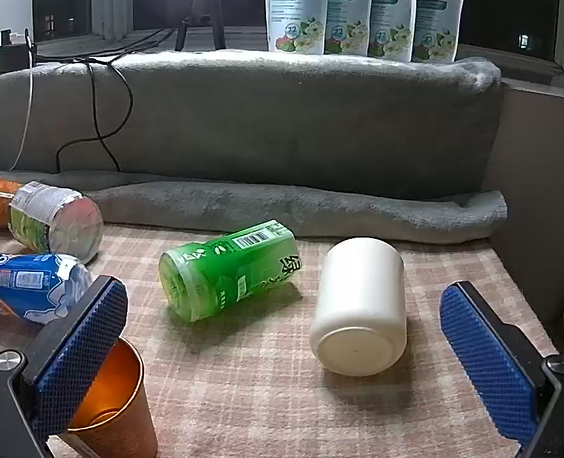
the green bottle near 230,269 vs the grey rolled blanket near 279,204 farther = grey rolled blanket
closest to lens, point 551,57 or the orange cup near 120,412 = orange cup near 120,412
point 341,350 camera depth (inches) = 10.1
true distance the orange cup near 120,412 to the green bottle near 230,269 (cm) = 16.7
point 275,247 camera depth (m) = 0.339
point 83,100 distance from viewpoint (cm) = 42.0
